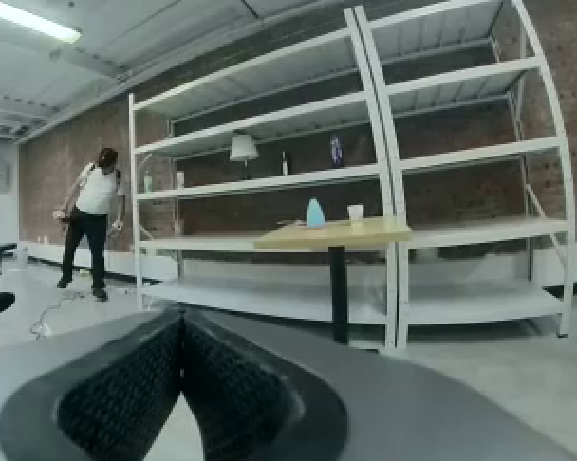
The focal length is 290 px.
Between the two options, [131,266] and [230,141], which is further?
[131,266]

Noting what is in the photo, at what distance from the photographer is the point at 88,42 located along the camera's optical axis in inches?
86.06

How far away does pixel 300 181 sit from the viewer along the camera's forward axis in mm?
1757

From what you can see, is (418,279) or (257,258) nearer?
(418,279)

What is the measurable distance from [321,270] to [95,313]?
1949 mm

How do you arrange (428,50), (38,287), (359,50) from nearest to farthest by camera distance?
(359,50)
(428,50)
(38,287)

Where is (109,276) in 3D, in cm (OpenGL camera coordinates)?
(-224.1, -68.8, -326.7)

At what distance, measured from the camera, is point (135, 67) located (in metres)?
2.894

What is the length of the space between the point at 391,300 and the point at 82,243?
385.2cm

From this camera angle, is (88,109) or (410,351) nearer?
(410,351)

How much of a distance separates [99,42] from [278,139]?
2338 millimetres

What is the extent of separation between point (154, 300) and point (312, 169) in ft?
5.682

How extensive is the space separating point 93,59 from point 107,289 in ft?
9.209

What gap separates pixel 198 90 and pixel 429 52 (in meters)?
1.835

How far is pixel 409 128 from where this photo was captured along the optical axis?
2.146 meters

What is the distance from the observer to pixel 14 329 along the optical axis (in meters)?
1.519

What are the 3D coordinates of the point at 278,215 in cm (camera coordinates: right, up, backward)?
(-8.5, 12.7, -252.9)

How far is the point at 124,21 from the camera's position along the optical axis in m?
2.067

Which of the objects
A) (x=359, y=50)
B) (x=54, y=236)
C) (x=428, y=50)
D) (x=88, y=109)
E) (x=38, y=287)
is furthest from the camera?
(x=54, y=236)

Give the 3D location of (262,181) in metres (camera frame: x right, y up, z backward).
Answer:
(-0.154, 0.308, -1.826)

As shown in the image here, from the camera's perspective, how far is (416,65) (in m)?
2.053

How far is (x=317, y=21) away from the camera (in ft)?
7.328

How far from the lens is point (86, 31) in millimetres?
1995
